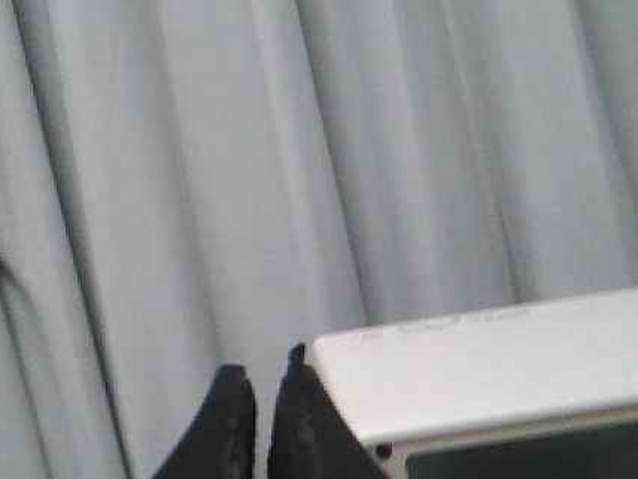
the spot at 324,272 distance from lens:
0.70 m
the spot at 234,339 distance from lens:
0.71 m
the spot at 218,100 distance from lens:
0.69 m
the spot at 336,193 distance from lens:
0.71 m
